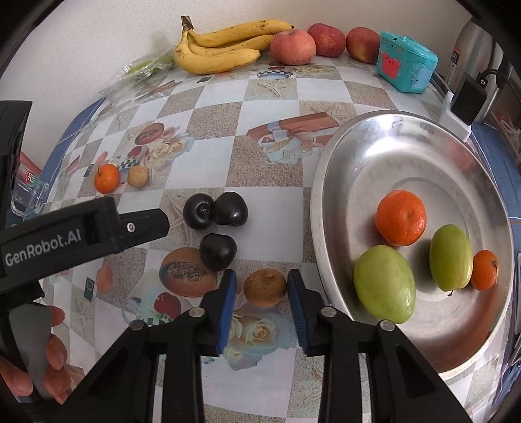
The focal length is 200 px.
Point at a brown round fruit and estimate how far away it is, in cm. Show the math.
Pixel: (264, 287)
Opposite edges: (265, 268), (265, 306)
Span in the image = 306 - 268 = 38 px
True span ≈ 2.3 cm
Depth = focal length · true span / span in the image = 200 · 2.3 / 38 = 12.1 cm
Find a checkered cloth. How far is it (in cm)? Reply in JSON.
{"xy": [216, 109], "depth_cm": 21.2}
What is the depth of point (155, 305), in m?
0.14
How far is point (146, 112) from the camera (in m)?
0.25
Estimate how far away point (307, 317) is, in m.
0.08
